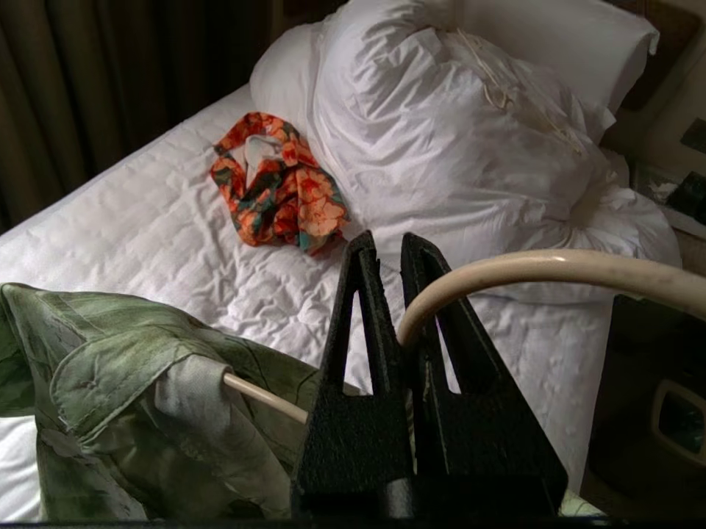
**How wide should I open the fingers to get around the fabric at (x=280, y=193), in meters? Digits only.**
0.228

